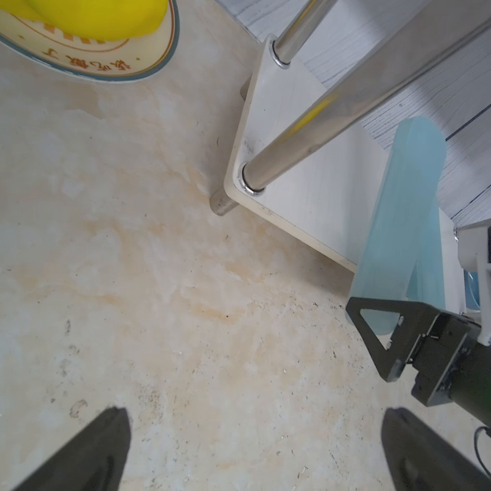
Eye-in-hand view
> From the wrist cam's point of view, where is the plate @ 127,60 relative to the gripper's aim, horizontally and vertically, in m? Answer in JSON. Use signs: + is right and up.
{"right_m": -0.112, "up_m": 0.128}
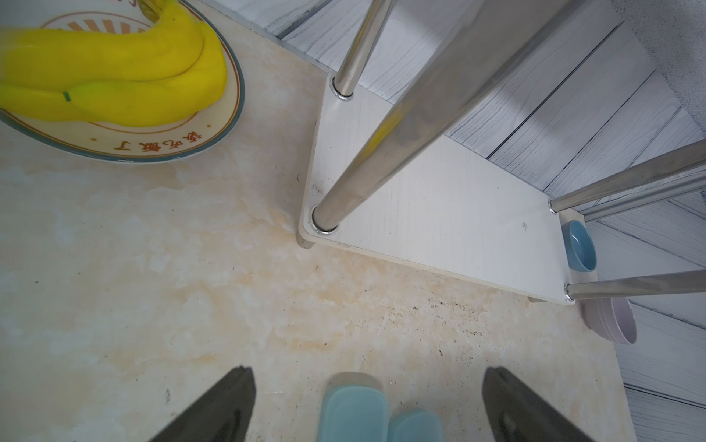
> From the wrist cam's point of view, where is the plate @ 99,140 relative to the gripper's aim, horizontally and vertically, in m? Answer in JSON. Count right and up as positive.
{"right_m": -0.221, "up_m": 0.060}
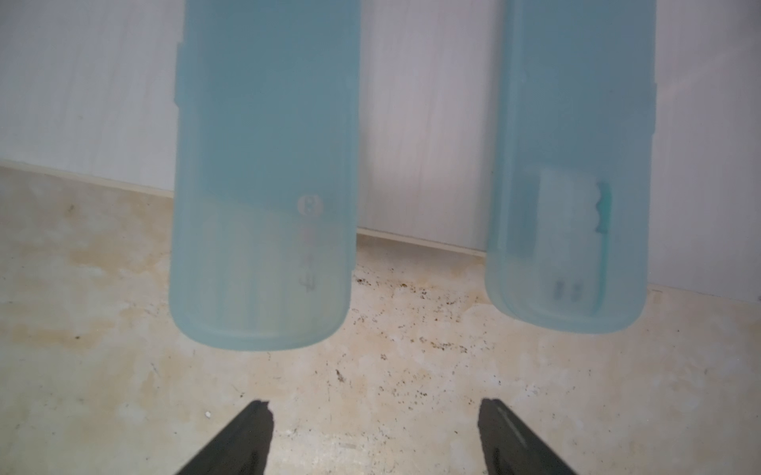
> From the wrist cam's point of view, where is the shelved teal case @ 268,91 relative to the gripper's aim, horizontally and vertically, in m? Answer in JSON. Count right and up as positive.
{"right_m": -0.050, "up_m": 0.094}
